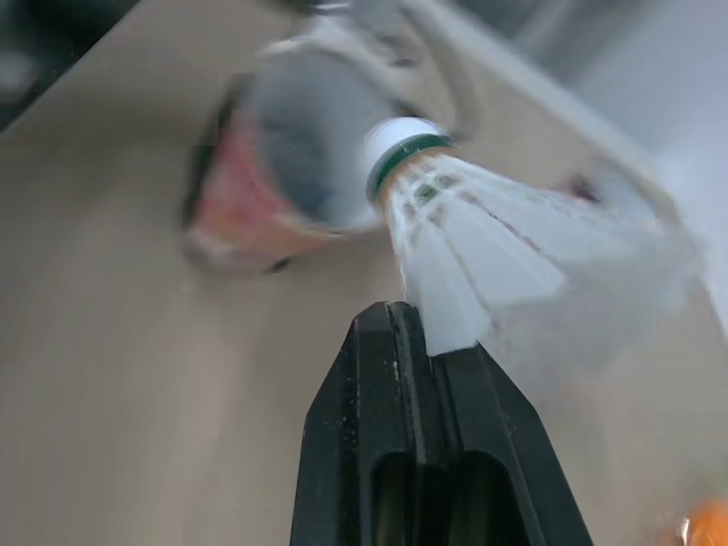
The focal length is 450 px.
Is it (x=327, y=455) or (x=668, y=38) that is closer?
(x=327, y=455)

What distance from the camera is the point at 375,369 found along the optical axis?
0.215 feet

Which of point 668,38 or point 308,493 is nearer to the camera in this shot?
point 308,493

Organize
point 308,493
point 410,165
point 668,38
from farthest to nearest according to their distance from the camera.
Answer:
point 668,38
point 410,165
point 308,493

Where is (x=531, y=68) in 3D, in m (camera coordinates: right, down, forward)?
(0.313, -0.386, 0.825)

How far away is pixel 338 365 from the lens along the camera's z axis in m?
0.070

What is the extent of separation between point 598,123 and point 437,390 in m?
0.950

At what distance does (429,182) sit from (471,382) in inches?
2.00

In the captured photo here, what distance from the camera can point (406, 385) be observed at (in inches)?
2.52

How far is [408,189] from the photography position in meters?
0.100

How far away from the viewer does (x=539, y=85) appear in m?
0.810

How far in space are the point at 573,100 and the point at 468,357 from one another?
93.5 centimetres

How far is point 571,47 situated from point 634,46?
111mm

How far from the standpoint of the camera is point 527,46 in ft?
2.833

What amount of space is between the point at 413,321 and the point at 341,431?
0.023 metres

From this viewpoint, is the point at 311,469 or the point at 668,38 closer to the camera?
the point at 311,469

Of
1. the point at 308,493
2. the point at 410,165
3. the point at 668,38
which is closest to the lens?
the point at 308,493

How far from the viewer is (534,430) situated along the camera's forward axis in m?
0.060

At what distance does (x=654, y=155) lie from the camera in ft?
2.789

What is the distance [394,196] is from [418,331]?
0.134 feet

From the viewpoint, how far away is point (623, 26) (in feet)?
2.738

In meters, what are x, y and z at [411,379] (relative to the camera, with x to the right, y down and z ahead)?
(0.007, 0.015, 0.065)

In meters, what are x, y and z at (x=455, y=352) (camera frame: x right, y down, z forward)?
(0.014, 0.012, 0.069)
